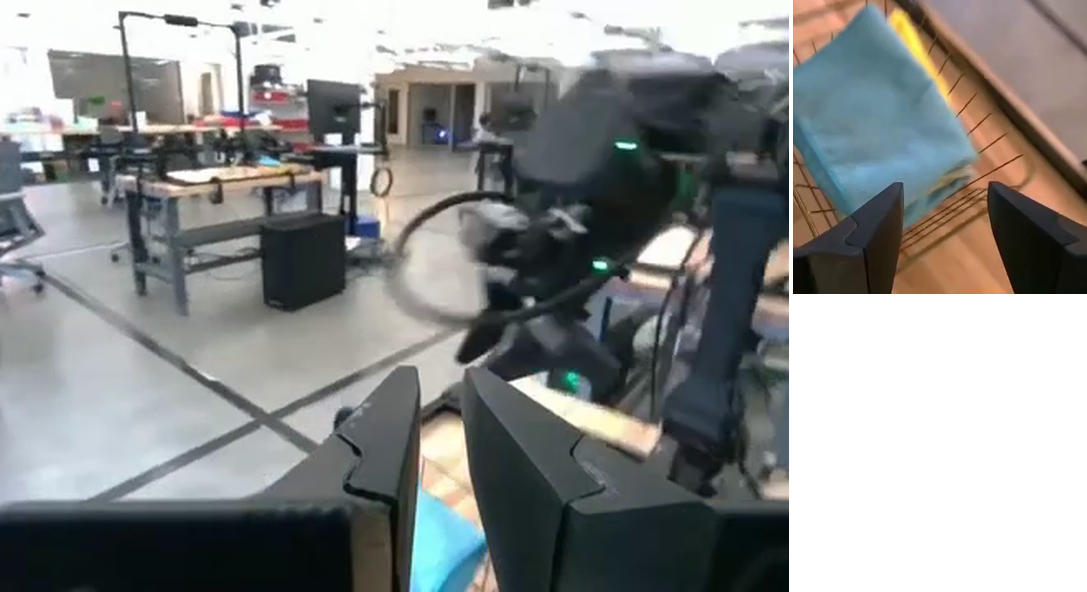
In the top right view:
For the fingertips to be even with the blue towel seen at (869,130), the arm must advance 16 centimetres.
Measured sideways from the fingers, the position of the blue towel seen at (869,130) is 6 centimetres left.
